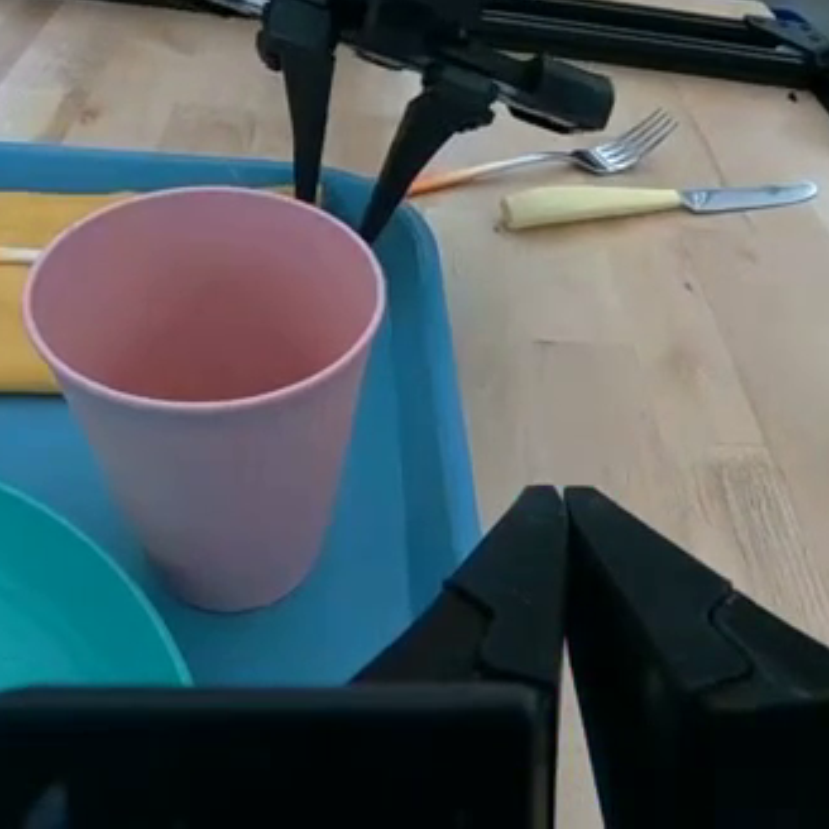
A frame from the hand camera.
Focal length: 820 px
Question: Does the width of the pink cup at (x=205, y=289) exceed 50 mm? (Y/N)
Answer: Y

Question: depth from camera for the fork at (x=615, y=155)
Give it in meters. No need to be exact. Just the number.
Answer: 0.50

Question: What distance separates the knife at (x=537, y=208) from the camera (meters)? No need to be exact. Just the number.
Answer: 0.43

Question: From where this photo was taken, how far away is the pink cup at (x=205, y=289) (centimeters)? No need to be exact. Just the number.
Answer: 24

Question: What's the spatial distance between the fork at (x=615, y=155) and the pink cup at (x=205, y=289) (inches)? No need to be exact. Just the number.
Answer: 13

